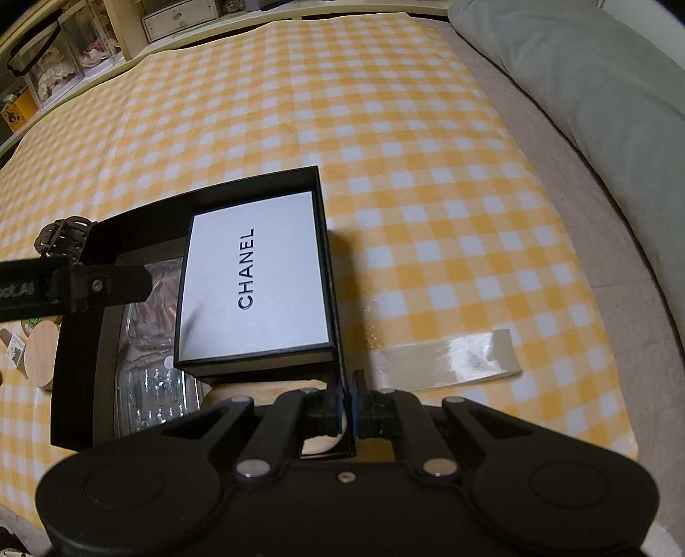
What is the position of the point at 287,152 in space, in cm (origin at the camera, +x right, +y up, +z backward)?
(-6.2, 14.3, -28.9)

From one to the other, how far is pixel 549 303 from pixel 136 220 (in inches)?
13.06

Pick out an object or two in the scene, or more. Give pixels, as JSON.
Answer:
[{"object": "black tray", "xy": [332, 274]}]

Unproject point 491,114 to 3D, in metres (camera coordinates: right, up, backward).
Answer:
(0.173, 0.223, -0.316)

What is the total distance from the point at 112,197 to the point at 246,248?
252 millimetres

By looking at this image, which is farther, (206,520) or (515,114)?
(515,114)

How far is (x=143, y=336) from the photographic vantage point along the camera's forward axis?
0.701 ft

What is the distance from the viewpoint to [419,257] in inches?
9.42

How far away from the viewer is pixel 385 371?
20.2 centimetres

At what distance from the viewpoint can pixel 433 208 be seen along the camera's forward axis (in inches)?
10.18

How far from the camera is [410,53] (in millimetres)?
364

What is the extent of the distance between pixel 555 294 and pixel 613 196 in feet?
0.588

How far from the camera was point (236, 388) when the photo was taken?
17.7 centimetres

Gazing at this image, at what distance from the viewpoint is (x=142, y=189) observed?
0.940 ft

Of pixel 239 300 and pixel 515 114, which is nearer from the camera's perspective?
pixel 239 300

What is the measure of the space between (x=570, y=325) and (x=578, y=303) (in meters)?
0.025

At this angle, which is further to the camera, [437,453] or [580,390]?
[580,390]

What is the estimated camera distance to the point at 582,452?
0.050m
